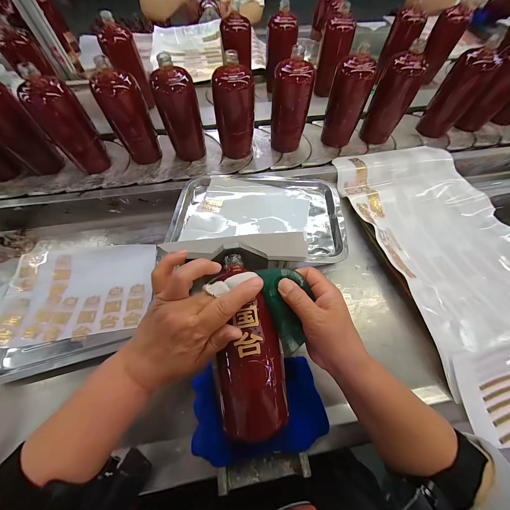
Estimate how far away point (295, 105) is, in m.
0.450
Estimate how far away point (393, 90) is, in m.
0.482
